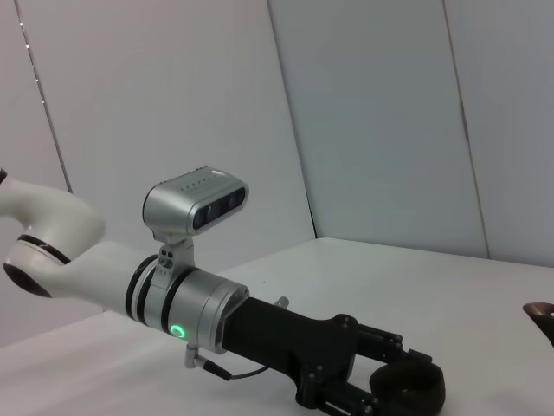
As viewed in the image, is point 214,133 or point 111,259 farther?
point 214,133

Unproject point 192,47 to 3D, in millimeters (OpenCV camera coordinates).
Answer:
(-151, -271, 882)

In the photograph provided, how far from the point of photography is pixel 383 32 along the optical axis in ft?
2.375

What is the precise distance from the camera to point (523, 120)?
58.3cm

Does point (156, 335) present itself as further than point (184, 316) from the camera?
Yes

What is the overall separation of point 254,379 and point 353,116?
1.573ft

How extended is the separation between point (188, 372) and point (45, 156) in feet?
1.428

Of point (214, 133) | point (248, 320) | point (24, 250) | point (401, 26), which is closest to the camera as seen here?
point (248, 320)

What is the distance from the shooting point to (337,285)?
27.66 inches

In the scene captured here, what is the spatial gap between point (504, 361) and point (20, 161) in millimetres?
684

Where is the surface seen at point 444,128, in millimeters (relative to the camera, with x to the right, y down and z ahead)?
(209, -104, 681)

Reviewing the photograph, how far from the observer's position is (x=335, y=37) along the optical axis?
81.0cm

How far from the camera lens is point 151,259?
43.8cm

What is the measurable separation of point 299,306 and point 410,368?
293mm

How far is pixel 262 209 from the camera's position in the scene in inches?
37.85

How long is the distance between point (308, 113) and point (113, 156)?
1.111 ft

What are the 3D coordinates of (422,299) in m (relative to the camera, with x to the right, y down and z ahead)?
(0.157, 0.101, 0.591)

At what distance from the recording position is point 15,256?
458 millimetres

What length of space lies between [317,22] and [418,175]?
0.977 feet

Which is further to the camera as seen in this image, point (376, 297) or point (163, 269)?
point (376, 297)

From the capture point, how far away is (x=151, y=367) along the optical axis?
0.563 metres

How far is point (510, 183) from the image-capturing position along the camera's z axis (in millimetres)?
620

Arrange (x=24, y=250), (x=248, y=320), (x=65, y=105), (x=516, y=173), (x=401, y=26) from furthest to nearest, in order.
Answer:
1. (x=65, y=105)
2. (x=401, y=26)
3. (x=516, y=173)
4. (x=24, y=250)
5. (x=248, y=320)
